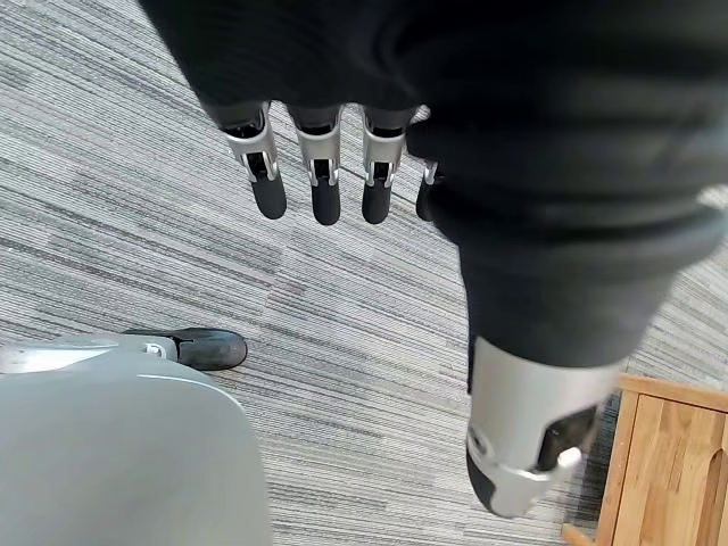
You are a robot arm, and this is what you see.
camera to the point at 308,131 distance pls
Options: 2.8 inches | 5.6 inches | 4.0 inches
5.6 inches
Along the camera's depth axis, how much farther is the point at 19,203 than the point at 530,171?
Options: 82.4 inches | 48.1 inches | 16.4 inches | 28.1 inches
16.4 inches
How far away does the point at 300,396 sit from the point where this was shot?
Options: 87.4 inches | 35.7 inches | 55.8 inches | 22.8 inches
22.8 inches
